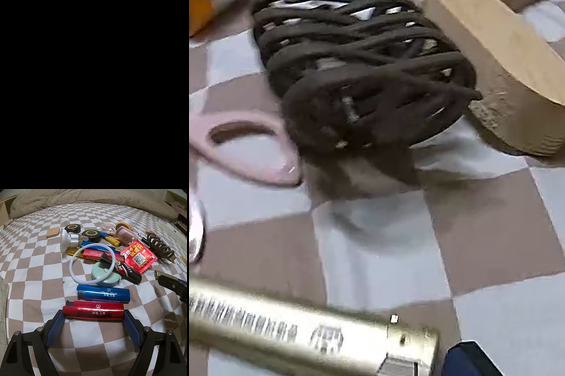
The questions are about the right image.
Which is nearer to us in this shot, the surface at <247, 28> or the gold lighter at <297, 348>?
Answer: the gold lighter at <297, 348>
Guess how far the surface at <264, 318> is from the lens. Round it.
Answer: about 11 cm
Is the distance from the camera to the surface at <436, 366> smaller than the distance from the camera to the surface at <221, 8>?
Answer: yes
Find the depth of the surface at <360, 226>. Round it.
Answer: about 14 cm
distance camera the surface at <544, 243>
Round it.
Answer: about 13 cm
